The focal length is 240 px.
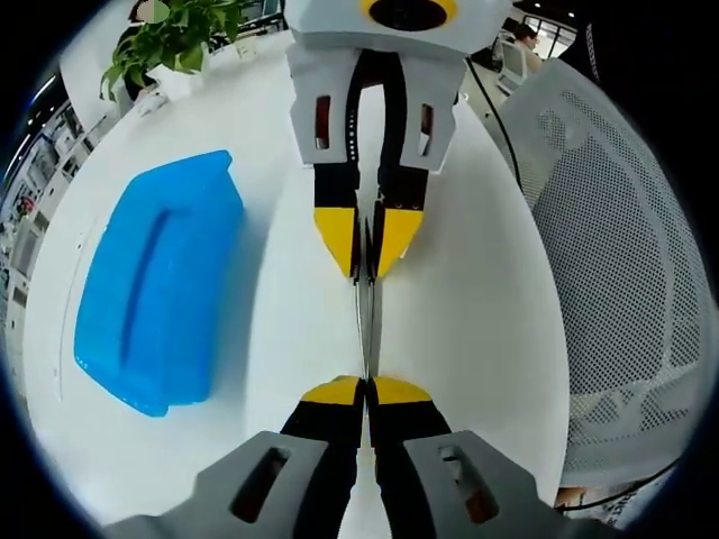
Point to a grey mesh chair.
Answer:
(629,282)

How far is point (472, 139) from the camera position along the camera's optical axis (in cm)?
23.2

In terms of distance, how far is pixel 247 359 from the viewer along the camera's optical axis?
0.406 feet

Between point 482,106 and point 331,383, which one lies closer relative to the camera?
point 331,383

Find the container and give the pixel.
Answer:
(158, 282)

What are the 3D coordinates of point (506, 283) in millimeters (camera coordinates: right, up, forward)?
(104, -10, 154)

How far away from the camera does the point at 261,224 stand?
0.166m

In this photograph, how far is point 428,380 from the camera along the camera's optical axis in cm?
12.5

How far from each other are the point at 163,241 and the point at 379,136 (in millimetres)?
234

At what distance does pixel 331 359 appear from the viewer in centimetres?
12.8

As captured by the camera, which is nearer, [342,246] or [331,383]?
[331,383]

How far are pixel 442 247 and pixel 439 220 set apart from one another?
24 millimetres

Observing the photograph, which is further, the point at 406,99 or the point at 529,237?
the point at 529,237

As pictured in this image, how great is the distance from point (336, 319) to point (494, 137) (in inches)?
12.20

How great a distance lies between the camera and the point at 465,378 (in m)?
0.125

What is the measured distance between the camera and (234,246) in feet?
0.514

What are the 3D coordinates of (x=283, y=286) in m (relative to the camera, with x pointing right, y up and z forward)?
(-0.052, -0.010, 0.146)

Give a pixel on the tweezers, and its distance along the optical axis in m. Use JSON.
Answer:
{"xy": [365, 326], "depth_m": 0.137}

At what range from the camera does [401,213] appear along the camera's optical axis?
11.8cm

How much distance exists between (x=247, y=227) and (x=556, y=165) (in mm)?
359
